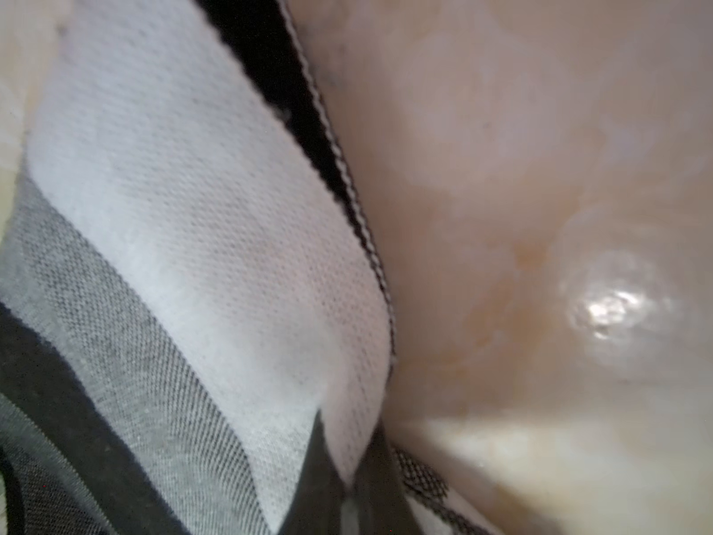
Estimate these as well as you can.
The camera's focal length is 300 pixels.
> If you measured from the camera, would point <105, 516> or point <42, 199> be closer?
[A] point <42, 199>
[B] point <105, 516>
A
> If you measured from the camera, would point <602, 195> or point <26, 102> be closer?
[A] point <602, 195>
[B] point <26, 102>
A
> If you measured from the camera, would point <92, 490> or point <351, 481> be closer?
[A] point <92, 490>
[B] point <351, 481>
B
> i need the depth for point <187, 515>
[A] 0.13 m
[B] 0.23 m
A
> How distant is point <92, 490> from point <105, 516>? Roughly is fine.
0.02 m.
